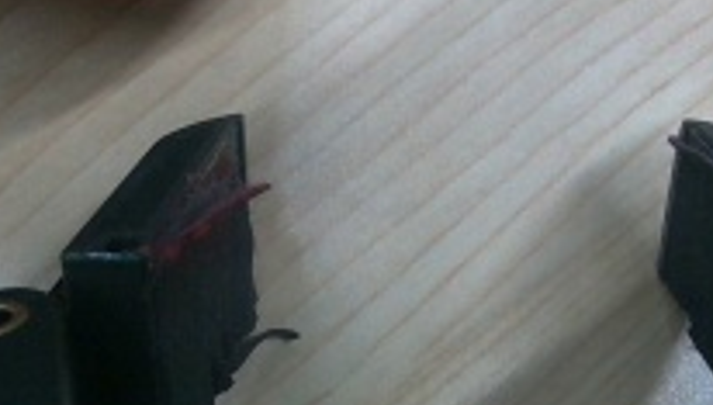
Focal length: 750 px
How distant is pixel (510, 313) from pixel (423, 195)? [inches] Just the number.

0.8

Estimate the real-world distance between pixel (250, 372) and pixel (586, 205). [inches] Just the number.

2.1

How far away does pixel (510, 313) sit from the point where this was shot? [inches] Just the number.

4.2

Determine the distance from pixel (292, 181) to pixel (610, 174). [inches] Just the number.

1.9

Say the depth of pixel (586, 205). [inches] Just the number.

4.4

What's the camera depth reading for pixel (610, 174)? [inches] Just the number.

4.4

